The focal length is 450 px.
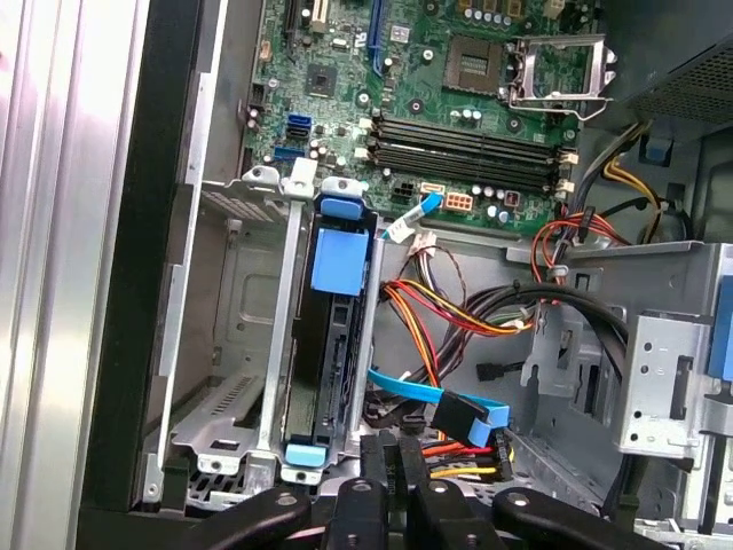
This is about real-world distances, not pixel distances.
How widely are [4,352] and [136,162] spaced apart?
267mm

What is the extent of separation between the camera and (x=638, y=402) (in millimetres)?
196

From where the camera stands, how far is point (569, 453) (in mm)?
296

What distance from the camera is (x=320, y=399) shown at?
19.7 cm

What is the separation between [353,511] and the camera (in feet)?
0.313

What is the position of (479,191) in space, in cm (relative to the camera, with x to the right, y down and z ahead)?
(8.2, -6.5, 32.8)

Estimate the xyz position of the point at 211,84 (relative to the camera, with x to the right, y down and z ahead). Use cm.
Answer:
(-6.2, -7.8, 17.9)

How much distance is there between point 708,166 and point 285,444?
1.223 ft

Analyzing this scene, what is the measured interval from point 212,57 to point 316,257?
0.292 ft

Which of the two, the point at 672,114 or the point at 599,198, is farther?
the point at 599,198

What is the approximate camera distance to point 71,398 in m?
0.340

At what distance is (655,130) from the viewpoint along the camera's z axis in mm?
341

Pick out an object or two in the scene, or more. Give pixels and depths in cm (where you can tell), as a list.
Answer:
- disk (332, 343): 19.7 cm
- flat blue cable (407, 391)
- black connector (471, 422): 14.8 cm

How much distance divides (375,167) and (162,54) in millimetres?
181

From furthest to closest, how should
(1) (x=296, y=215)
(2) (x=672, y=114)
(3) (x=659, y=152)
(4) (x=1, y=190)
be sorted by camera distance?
1. (3) (x=659, y=152)
2. (4) (x=1, y=190)
3. (2) (x=672, y=114)
4. (1) (x=296, y=215)

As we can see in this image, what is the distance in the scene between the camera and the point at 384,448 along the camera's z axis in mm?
140

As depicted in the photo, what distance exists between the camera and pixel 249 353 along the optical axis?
34.2 centimetres

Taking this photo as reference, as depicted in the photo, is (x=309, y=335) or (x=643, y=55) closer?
(x=309, y=335)
